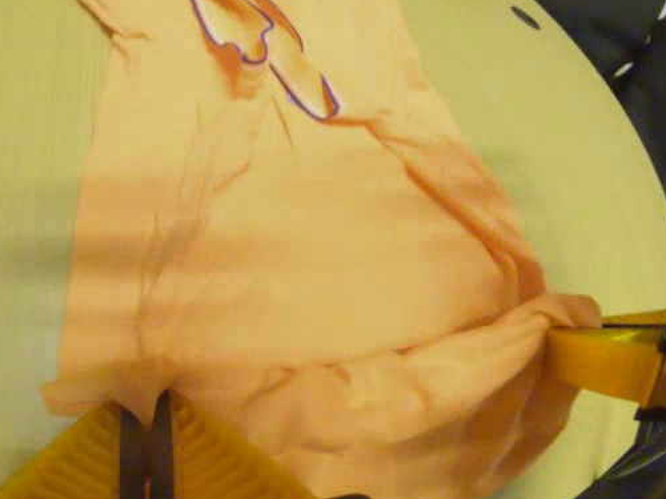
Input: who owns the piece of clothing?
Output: can't tell from the photo
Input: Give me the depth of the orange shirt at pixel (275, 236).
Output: 8.3 in.
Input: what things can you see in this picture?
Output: a rumpled piece of clothing on a pale rounded table, with yellow and black gripper parts holding it.
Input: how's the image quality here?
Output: a bit blurry, with a warm yellowish tint
